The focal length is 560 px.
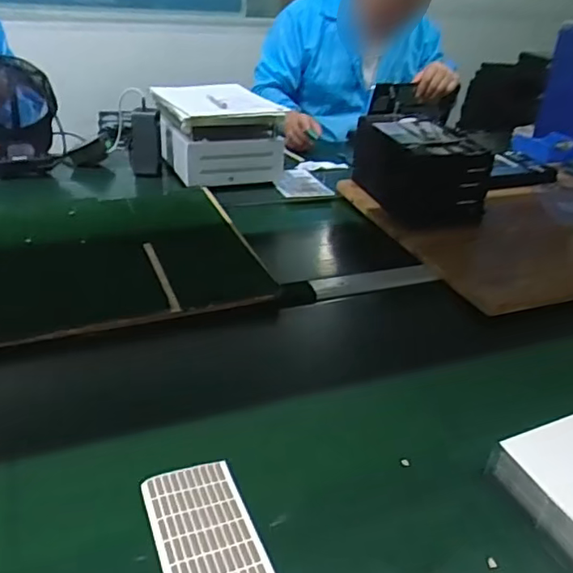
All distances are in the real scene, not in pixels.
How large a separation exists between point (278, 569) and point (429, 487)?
0.168 metres

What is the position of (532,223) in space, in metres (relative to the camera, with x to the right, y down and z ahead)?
(0.518, -0.132, 1.176)

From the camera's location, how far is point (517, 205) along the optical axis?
4.052ft

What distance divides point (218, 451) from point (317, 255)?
0.629m

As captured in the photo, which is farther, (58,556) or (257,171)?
(257,171)

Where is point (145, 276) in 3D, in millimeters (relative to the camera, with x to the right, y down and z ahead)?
(-197, -14, 783)

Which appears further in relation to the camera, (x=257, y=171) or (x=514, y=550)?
(x=257, y=171)

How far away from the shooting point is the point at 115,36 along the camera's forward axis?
79.27 inches

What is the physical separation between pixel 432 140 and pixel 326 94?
0.624m

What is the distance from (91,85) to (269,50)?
0.921 meters

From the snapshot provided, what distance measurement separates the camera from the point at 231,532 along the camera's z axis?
46.3 centimetres

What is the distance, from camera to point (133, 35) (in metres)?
2.009

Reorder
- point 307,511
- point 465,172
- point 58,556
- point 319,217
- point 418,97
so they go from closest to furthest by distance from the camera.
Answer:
point 58,556
point 307,511
point 465,172
point 319,217
point 418,97

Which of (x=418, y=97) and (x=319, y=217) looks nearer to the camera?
(x=319, y=217)

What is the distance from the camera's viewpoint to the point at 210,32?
6.450 feet

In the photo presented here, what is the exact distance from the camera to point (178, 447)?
0.569 metres

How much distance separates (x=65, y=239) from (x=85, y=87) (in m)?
1.489

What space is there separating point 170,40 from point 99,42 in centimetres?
26.1

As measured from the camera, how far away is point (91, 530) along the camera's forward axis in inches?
18.14

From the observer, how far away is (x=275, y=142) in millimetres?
1094

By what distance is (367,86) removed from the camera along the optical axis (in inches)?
61.80

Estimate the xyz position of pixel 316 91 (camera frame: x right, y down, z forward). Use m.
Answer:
(0.082, -0.544, 1.558)

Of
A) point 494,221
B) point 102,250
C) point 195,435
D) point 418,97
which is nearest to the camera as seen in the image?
point 195,435
